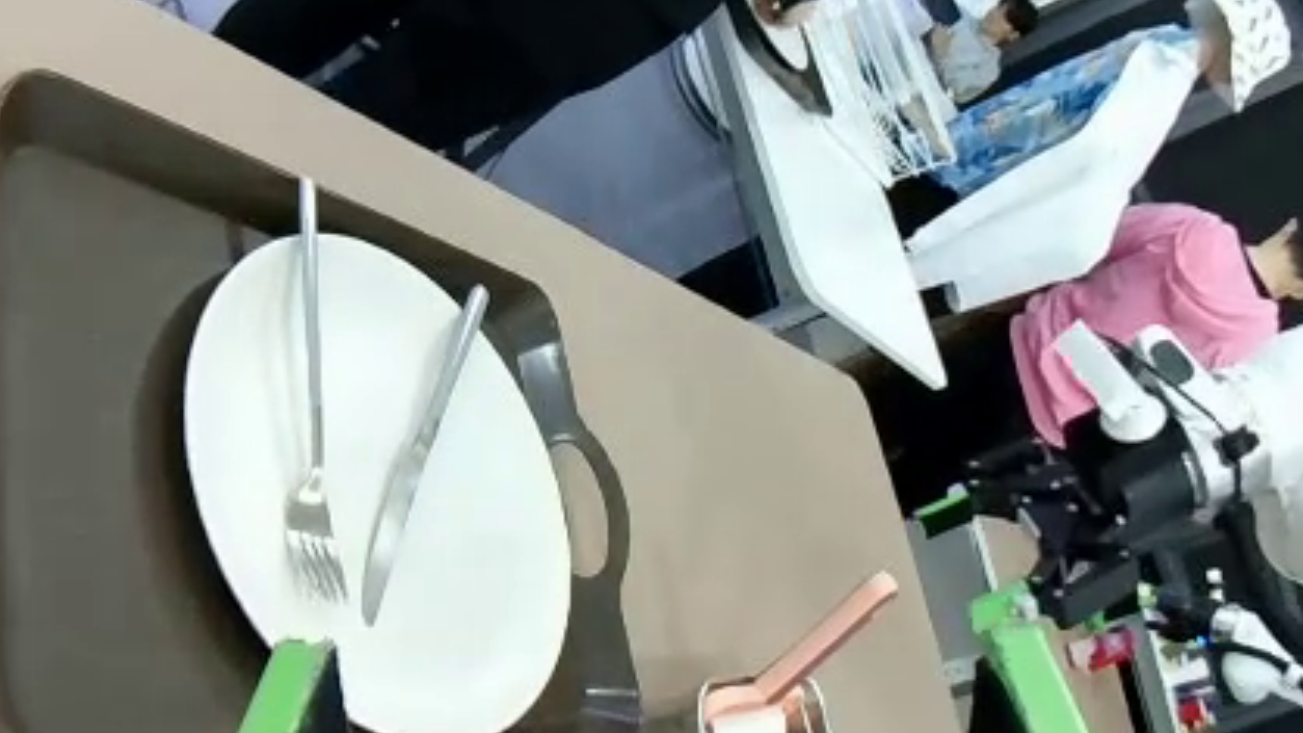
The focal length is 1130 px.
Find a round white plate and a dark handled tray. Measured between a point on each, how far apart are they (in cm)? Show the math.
Round white plate: at (456, 656), depth ~ 52.5 cm
Dark handled tray: at (126, 656), depth ~ 38.3 cm
Difference across the image ~ 10.9 cm
Depth difference = 52.5 - 38.3 = 14.2 cm
Total distance = sqrt(difference across the image**2 + depth difference**2) = sqrt(10.9**2 + 14.2**2) = 17.9 cm
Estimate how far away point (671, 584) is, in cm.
75.9
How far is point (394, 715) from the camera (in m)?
0.466
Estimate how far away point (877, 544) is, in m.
1.164
